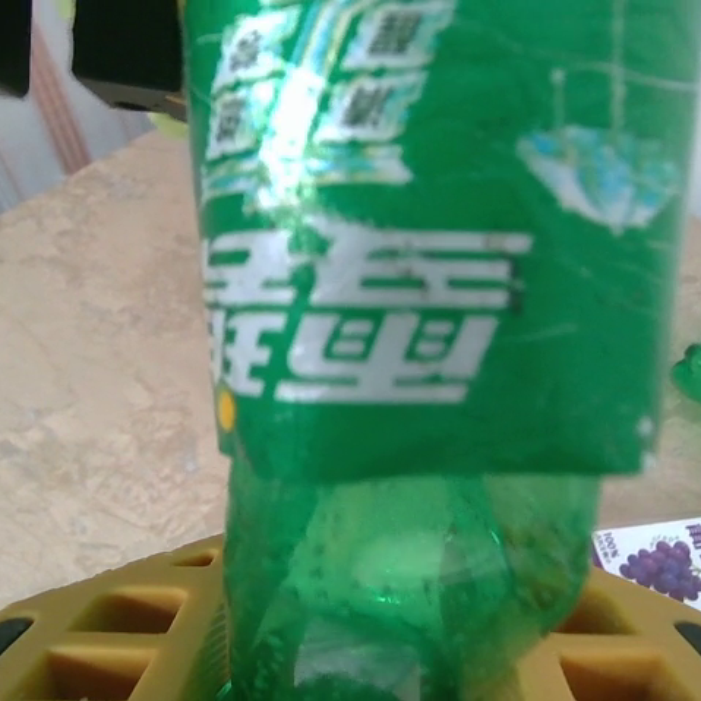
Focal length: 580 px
Across and up/down, how far is the green bottle at (441,183) from where the TCP is pointing? Round it. Reply in plain English. Move the gripper 1 cm to the right and 6 cm up.
How far away does the green bottle at (441,183) sit from the point where this was shot? Round it. Reply in plain English. It's 5 cm away.
